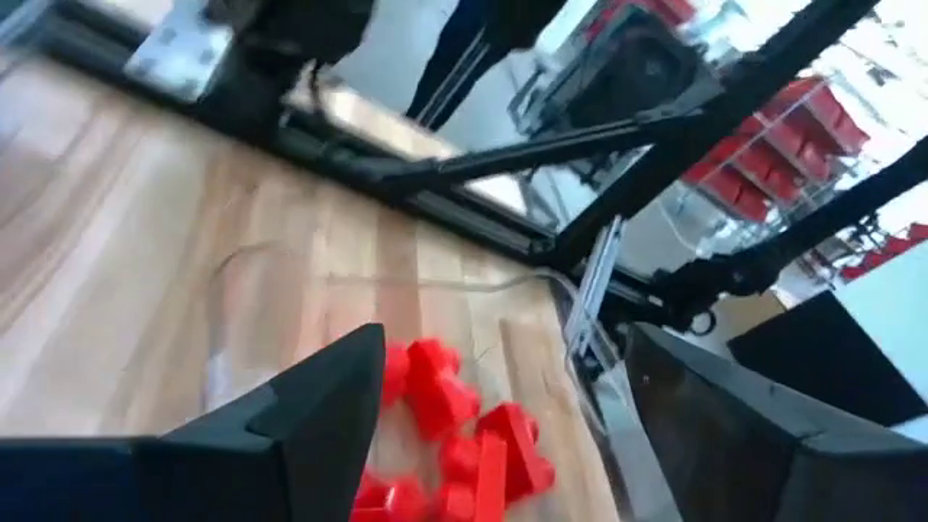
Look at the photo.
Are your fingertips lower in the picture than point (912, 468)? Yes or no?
No.
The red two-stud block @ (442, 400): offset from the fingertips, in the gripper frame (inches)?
The gripper should go 1.0 in to the left, 5.3 in down and 6.4 in forward.
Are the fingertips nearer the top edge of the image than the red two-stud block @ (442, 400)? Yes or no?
Yes.
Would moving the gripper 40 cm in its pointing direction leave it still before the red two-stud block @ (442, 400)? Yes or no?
No
